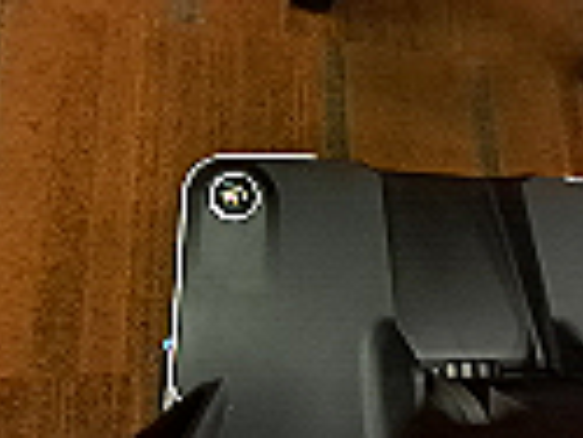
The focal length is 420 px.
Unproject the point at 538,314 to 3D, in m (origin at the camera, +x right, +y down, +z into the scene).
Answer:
(0.286, 0.111, 0.493)

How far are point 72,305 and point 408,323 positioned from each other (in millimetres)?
512

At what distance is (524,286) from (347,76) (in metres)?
0.52

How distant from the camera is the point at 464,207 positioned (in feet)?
1.78

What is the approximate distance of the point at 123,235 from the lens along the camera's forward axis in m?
0.70

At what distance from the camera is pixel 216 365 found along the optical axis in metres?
0.41

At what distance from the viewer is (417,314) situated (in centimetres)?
47.5

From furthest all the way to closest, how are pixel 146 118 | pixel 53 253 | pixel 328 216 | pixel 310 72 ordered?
pixel 310 72 > pixel 146 118 > pixel 53 253 > pixel 328 216

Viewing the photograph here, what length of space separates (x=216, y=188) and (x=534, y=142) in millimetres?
760

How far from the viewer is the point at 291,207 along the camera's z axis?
0.46 m

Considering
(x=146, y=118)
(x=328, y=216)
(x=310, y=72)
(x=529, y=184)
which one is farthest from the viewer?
(x=310, y=72)

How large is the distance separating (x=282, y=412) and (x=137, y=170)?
0.49 metres

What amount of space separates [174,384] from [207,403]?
31.3 cm

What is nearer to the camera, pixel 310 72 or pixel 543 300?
pixel 543 300

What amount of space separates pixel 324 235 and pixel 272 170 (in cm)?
9.1

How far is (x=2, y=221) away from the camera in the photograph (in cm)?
66.6

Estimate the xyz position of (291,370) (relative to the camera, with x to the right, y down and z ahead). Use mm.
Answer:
(0, 149, 416)

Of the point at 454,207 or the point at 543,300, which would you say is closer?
the point at 543,300

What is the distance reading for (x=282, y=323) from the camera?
0.43 meters

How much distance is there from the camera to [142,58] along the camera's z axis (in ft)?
2.48

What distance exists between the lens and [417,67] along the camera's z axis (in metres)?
0.88

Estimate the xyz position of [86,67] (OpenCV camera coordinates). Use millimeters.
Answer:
(-358, -265, 736)
